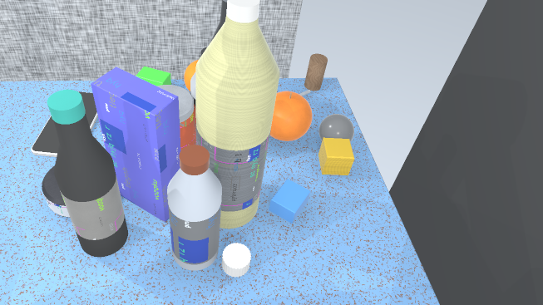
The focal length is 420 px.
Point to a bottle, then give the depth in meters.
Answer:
[237,107], 0.414 meters

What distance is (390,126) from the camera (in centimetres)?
205.5

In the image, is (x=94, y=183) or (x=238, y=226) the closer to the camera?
(x=94, y=183)

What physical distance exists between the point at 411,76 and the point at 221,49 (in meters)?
2.17

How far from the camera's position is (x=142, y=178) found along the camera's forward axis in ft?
1.71

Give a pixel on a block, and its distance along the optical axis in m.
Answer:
(289, 200), 0.584 m

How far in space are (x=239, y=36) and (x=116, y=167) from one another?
0.26m

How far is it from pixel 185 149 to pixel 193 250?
13.7cm

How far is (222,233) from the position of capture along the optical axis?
1.856ft

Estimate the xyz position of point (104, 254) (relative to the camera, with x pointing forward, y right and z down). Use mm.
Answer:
(517, -209, 127)

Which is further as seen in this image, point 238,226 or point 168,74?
point 168,74

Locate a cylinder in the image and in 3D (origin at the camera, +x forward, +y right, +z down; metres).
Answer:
[315,71], at (0.772, 0.080, -0.149)

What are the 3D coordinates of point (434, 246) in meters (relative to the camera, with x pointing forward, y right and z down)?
(0.996, 0.373, 0.215)

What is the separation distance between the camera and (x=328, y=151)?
637 millimetres

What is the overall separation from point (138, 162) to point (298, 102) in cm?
27.2

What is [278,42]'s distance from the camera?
1175 mm

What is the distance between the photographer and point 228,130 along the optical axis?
438 millimetres

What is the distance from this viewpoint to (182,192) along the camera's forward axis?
427 mm

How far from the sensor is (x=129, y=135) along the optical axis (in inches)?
18.63
